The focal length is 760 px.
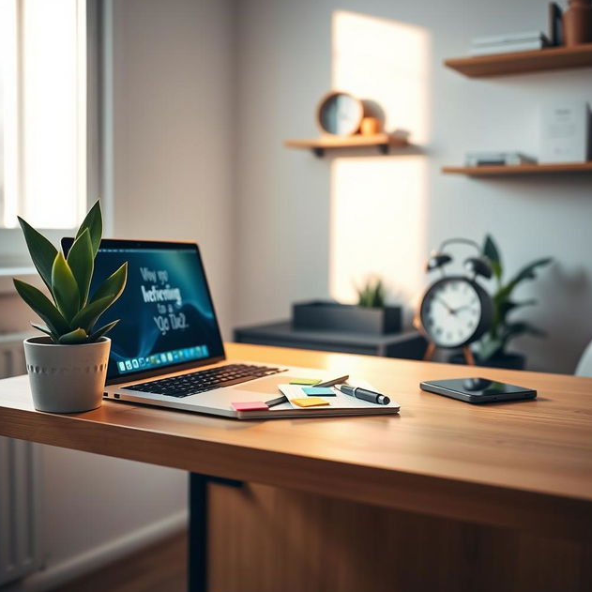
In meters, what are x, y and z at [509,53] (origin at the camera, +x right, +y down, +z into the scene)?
(0.70, -0.79, 2.47)

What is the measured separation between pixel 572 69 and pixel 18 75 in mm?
1803

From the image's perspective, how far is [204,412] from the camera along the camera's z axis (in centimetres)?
114

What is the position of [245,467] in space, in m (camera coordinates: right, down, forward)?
(-0.07, 0.22, 0.98)

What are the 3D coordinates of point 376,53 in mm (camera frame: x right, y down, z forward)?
(312, -940, 2930)

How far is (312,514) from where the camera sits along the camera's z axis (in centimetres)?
160

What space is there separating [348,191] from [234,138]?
0.57 metres

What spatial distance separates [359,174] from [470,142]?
46cm

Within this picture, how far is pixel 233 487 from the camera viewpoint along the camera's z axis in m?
1.69

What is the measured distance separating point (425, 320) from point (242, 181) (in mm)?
1137

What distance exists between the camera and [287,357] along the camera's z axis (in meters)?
1.71

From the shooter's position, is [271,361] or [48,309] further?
[271,361]

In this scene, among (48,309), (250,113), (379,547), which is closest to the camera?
(48,309)

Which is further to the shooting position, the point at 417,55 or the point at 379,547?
the point at 417,55

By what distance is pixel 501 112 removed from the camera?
107 inches

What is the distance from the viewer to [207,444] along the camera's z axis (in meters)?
1.00

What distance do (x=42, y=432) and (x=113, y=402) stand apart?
0.12 meters

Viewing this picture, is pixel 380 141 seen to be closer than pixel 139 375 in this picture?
No

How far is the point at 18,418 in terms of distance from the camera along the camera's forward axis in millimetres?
1175

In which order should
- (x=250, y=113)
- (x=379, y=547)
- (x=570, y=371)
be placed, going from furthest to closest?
1. (x=250, y=113)
2. (x=570, y=371)
3. (x=379, y=547)

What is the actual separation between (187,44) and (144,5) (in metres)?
0.27

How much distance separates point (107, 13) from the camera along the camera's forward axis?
96.7 inches

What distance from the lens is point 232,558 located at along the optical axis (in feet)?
5.59
